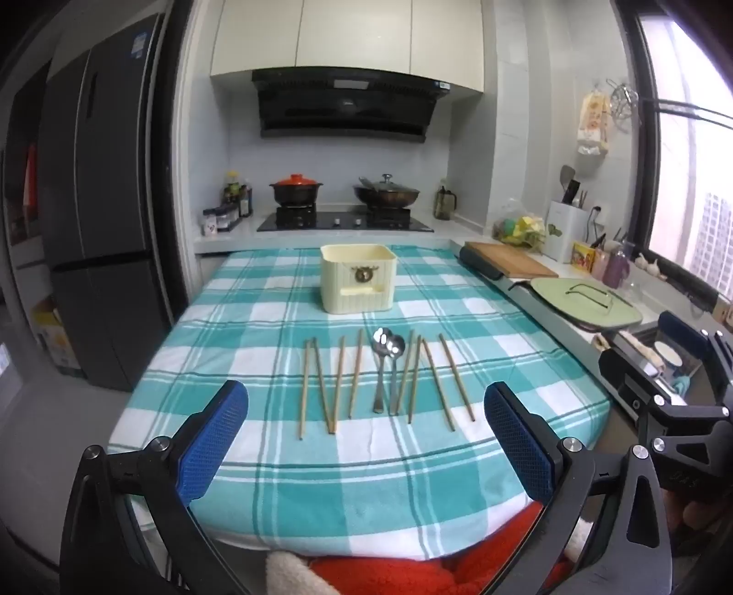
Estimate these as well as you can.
The scene depth at the spot at column 531, row 161 is 39.5 in.
In this photo, of the spot at column 578, row 332 and the spot at column 383, row 205, the one closer to the camera is the spot at column 578, row 332.
The spot at column 578, row 332 and the spot at column 383, row 205 sit about 37.1 in from each other.
